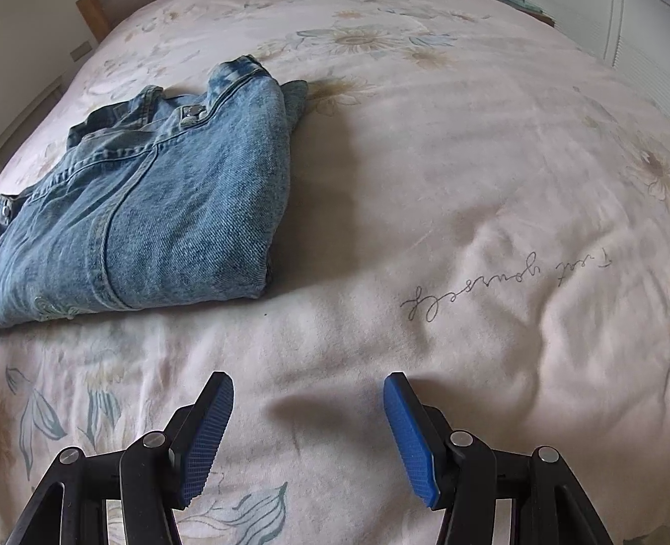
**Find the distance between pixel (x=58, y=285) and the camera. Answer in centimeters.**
In camera coordinates, pixel (x=58, y=285) has a depth of 13.6 cm.

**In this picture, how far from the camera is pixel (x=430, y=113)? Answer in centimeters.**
Pixel (x=430, y=113) sits 21.2 cm from the camera.

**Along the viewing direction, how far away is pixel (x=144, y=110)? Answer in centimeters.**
The estimated depth of pixel (x=144, y=110) from the camera is 28.9 cm.

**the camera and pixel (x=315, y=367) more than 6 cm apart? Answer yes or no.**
Yes

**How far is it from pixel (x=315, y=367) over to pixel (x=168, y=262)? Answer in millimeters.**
The real-world distance between pixel (x=315, y=367) and pixel (x=168, y=262) is approximately 85 mm.

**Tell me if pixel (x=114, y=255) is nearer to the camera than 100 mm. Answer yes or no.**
No

